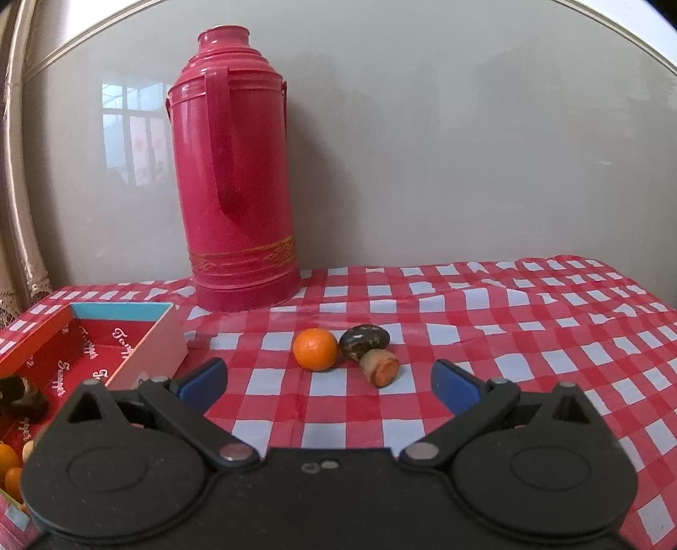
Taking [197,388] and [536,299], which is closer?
[197,388]

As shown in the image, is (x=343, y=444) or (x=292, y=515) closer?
(x=292, y=515)

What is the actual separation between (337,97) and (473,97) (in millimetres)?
221

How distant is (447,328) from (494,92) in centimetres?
40.2

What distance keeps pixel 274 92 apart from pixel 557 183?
19.72 inches

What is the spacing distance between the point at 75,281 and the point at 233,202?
1.803 ft

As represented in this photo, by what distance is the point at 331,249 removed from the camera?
51.1 centimetres

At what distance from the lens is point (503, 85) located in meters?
0.386

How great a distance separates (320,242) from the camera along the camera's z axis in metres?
0.508

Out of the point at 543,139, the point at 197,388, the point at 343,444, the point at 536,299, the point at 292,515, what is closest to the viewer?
the point at 292,515

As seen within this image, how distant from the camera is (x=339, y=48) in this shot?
0.384 meters

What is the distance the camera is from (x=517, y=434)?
5.6 cm

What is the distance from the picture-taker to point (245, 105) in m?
0.293

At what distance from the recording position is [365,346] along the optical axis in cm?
26.3

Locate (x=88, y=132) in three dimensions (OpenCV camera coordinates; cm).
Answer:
(-47.9, -30.7, 43.0)

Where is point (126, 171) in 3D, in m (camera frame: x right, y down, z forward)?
(-0.376, -0.213, 0.466)

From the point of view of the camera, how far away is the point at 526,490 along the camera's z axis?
0.039 m

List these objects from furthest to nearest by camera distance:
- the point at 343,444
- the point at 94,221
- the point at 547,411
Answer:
the point at 94,221 → the point at 343,444 → the point at 547,411

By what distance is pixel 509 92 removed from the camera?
0.390 metres

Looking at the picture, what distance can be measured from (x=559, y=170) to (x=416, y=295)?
38.5 centimetres

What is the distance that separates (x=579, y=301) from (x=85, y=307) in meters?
0.644

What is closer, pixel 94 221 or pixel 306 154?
pixel 306 154

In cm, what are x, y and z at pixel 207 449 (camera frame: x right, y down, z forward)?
(-2.5, 3.4, 5.6)
